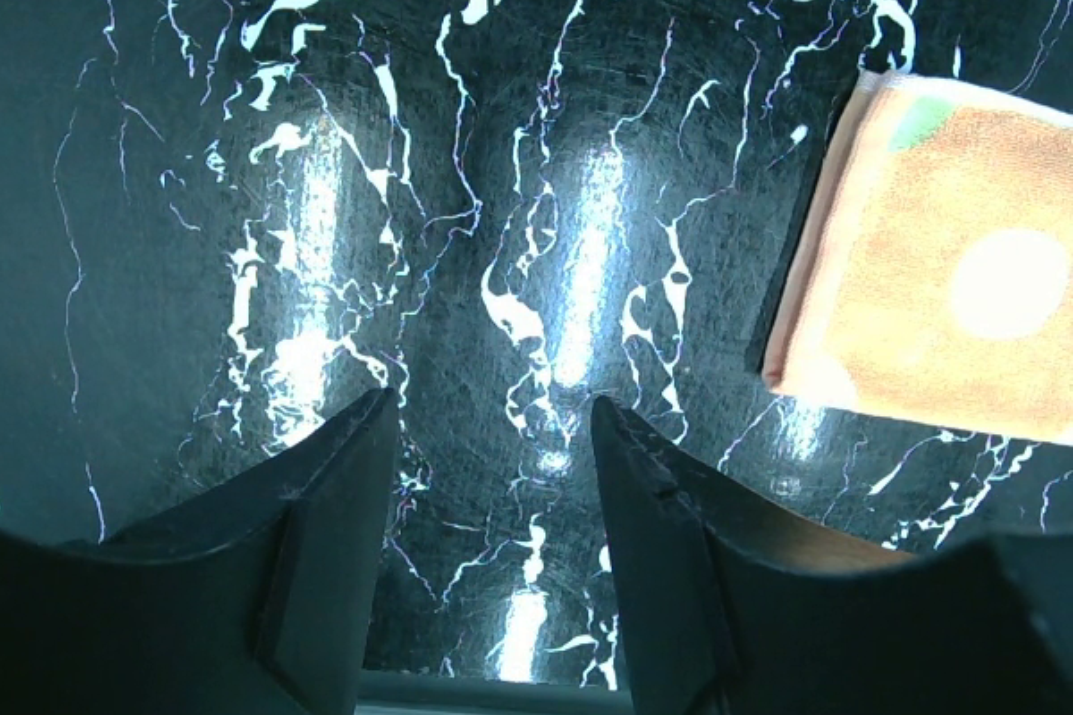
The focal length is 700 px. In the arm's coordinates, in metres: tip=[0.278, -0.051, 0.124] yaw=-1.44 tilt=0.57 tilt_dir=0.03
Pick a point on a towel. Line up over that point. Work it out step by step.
Towel: pixel (927, 302)
Spot straight below the gripper: (477, 280)
Gap right in the image: about 0.172 m
Gap up in the image: about -0.006 m
Image right, in the arm's axes = (cos(yaw), sin(yaw)) = (cos(-1.44), sin(-1.44)) = (0.130, -0.991)
Image up, in the arm's axes = (-sin(yaw), cos(yaw)) = (0.991, 0.130)
Move = gap right * image right + gap up * image up = 0.172 * (0.130, -0.991) + (-0.006) * (0.991, 0.130) = (0.016, -0.171) m
Goal = tip + move = (0.278, -0.051) + (0.016, -0.171) = (0.294, -0.222) m
Length of the move = sqrt(0.016^2 + (-0.171)^2) = 0.172 m
Already lined up (within 0.02 m)? 0.172 >= 0.02, so no
